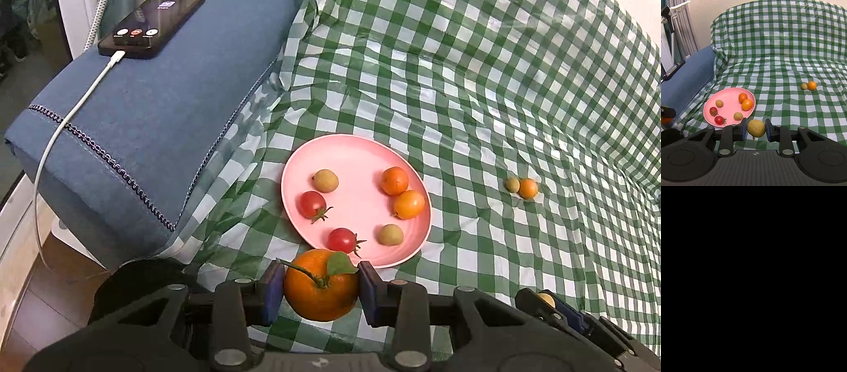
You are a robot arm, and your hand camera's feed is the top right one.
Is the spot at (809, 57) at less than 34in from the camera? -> yes
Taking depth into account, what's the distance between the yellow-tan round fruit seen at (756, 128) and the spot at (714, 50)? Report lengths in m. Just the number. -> 0.594
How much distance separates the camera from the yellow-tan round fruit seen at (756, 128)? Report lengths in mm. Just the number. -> 119
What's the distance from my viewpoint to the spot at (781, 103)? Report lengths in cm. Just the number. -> 37.5
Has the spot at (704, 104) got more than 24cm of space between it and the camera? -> yes
